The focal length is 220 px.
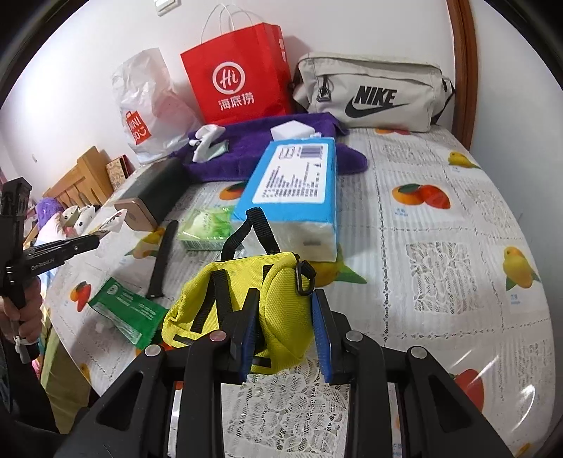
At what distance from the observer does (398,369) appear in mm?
59

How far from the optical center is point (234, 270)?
0.427ft

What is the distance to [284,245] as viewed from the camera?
19.3cm

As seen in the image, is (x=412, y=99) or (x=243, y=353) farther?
(x=412, y=99)

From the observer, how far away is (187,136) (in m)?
0.492

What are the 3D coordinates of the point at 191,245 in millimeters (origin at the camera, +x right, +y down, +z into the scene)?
(-110, 6, 234)

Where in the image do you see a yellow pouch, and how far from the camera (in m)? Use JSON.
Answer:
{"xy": [287, 311], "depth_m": 0.099}

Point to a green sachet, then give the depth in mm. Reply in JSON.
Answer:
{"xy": [127, 310], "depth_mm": 185}

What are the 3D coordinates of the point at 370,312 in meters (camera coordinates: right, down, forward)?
(0.068, 0.059, 0.158)

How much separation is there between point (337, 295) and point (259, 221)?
9.2cm

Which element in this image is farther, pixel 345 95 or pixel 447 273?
pixel 345 95

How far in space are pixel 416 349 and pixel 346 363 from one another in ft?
0.090

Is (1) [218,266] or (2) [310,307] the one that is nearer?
(2) [310,307]

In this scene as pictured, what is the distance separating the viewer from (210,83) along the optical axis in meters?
0.403

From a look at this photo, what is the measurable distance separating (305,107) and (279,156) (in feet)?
1.015

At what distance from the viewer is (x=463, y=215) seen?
0.663 feet

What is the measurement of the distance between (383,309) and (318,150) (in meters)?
0.180

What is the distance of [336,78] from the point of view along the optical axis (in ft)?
1.158

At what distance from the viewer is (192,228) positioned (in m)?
0.238
